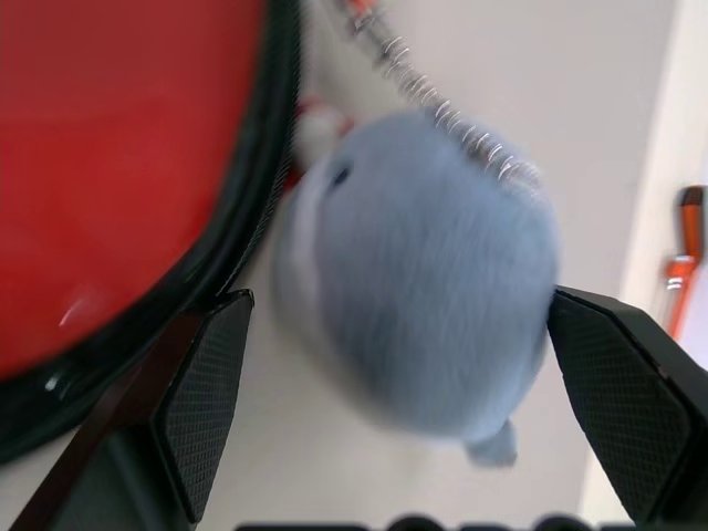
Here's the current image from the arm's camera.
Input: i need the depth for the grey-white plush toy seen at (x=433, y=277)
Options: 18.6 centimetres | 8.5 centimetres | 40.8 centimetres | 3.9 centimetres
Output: 8.5 centimetres
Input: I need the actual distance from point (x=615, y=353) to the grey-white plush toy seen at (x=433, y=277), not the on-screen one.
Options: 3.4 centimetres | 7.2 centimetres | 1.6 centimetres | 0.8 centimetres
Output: 3.4 centimetres
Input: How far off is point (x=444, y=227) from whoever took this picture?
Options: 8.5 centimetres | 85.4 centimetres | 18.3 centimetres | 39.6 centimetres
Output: 8.5 centimetres
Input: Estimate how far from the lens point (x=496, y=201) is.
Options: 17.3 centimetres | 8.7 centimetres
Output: 8.7 centimetres
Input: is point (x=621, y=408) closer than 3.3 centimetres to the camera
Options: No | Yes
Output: No
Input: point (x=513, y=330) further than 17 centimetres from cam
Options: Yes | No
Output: No
